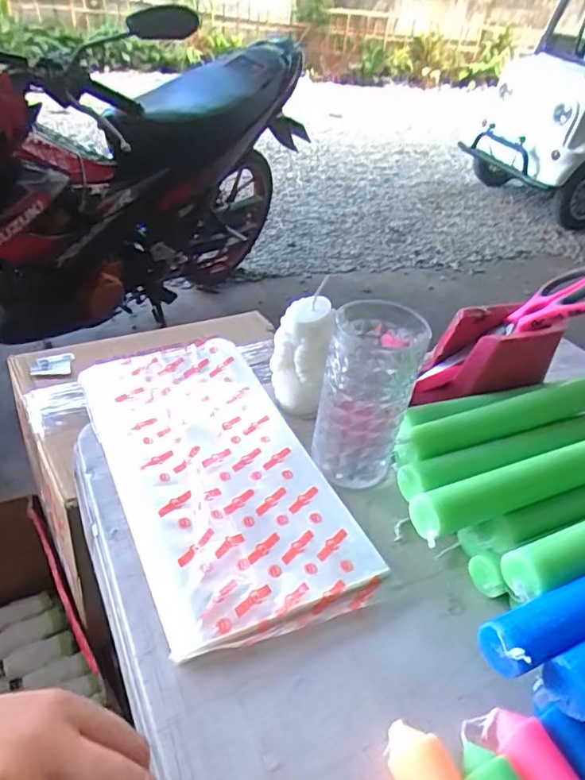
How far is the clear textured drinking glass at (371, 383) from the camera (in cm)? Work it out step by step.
Edges: (389, 301), (352, 489)
Physical size ≈ 15.0 cm
Size in pixels = √((389 − 352)² + (489 − 301)²) = 192 px
Focal length ≈ 560 px
Distance from the camera = focal length × physical size / size in pixels = 560 × 15.0 / 192 = 43.8 cm
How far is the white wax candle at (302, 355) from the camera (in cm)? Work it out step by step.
Edges: (314, 295), (290, 413)
Physical size ≈ 10.7 cm
Size in pixels = √((314 − 290)² + (413 − 295)²) = 120 px
Distance from the camera = focal length × physical size / size in pixels = 560 × 10.7 / 120 = 49.9 cm
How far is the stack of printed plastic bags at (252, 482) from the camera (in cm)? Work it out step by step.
Edges: (188, 344), (285, 632)
Physical size ≈ 24.6 cm
Size in pixels = √((285 − 188)² + (632 − 344)²) = 304 px
Distance from the camera = focal length × physical size / size in pixels = 560 × 24.6 / 304 = 45.3 cm
